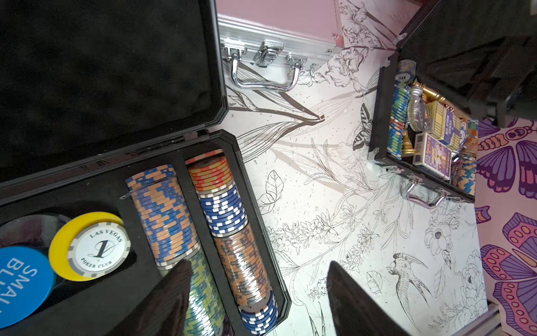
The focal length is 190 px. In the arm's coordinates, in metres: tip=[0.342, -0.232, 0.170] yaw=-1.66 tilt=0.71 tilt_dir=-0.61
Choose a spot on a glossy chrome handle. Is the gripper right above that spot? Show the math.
Glossy chrome handle: at (258, 85)
Going straight down, the gripper lands at: (222, 233)
Offset right in the image ≈ 0.056 m
Offset up in the image ≈ 0.177 m
Image right, in the arm's axes = (cos(yaw), sin(yaw)) = (cos(-1.66), sin(-1.66)) = (-0.089, -0.996)
Image up, in the arm's axes = (-sin(yaw), cos(yaw)) = (0.996, -0.089)
Move = offset right × image right + offset up × image up = 0.056 × (-0.089, -0.996) + 0.177 × (0.996, -0.089) = (0.171, -0.072) m
Target = tip + move = (0.342, -0.232) + (0.171, -0.072) = (0.513, -0.304) m
Distance to move = √(0.171² + (-0.072)²) = 0.186 m
Lined up (within 0.02 m)? 0.186 ≥ 0.02, so no
